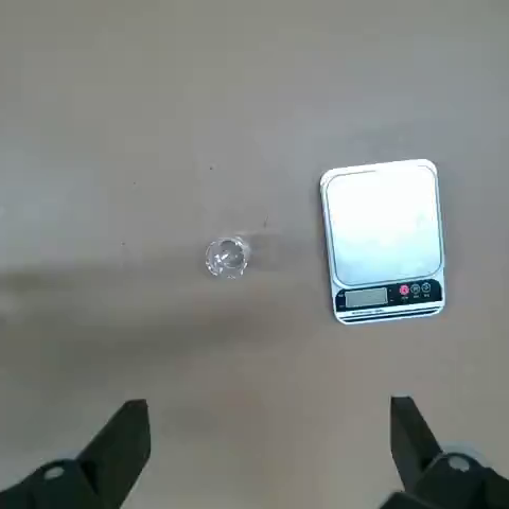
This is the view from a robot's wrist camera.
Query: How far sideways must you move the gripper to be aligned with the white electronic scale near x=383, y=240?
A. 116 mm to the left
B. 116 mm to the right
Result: B
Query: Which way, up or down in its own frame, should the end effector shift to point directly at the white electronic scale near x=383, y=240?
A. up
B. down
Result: A
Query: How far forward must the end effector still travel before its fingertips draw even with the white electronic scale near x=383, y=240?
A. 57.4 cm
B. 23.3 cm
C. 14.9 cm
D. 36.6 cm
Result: D
